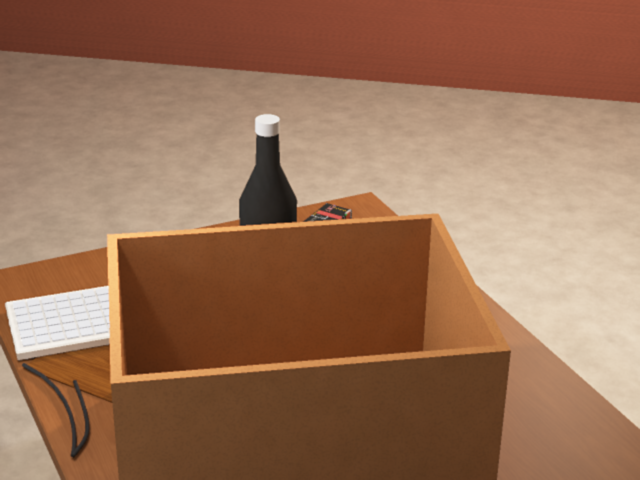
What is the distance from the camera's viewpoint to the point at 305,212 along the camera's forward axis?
196.9cm

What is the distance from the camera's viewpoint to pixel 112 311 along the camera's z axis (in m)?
1.290

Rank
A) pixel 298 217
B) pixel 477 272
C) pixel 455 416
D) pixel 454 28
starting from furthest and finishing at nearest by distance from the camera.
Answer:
pixel 454 28
pixel 477 272
pixel 298 217
pixel 455 416

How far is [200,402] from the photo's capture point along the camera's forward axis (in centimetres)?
120.6

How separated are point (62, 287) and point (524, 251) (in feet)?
5.333

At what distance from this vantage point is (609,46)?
3.917 m

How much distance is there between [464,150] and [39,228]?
1.272m

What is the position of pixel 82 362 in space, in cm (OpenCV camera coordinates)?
(-30.9, 15.9, 159.0)

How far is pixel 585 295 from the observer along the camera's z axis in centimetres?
293.2

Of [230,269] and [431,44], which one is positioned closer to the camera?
[230,269]

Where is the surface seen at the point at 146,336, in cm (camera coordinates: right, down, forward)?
(-21.3, 11.8, 150.0)

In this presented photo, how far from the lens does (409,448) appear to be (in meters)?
1.277

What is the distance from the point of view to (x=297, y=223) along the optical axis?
57.75 inches

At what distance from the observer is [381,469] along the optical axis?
1.285 meters

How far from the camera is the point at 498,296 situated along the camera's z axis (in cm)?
292.3

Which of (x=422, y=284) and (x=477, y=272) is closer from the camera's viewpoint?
(x=422, y=284)

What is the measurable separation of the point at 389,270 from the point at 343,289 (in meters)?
0.062

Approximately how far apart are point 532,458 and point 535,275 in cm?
161.0

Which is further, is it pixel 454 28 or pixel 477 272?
pixel 454 28

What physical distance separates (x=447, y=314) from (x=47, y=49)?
124.03 inches

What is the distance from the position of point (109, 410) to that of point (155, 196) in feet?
6.198

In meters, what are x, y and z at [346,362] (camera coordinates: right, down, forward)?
(0.026, 0.122, 1.214)

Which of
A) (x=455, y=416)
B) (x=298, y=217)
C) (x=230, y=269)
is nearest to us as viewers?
(x=455, y=416)
